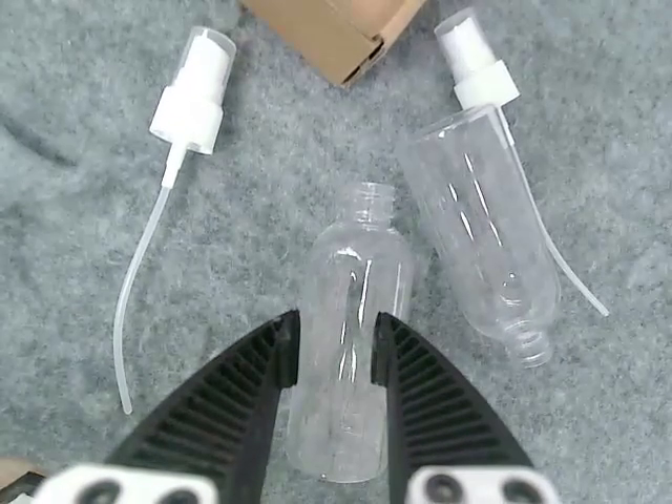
- Verify: the spot at pixel x=248, y=42 has smaller depth from the camera than the spot at pixel x=575, y=321. (Y/N)
= Y
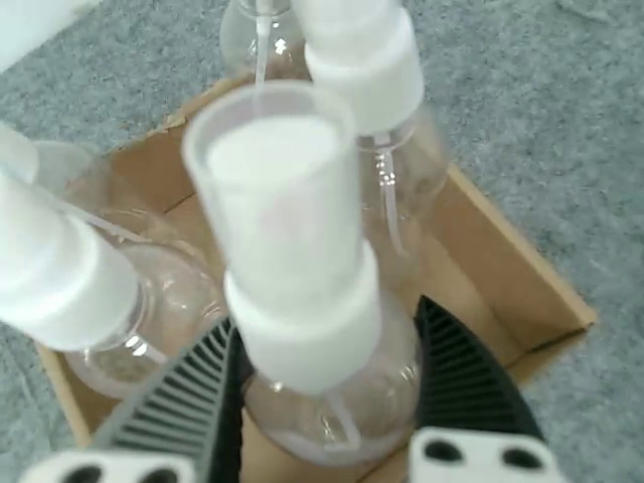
- Verify: the spot at pixel x=183, y=399 has smaller depth from the camera than the spot at pixel x=638, y=218. (Y/N)
= Y
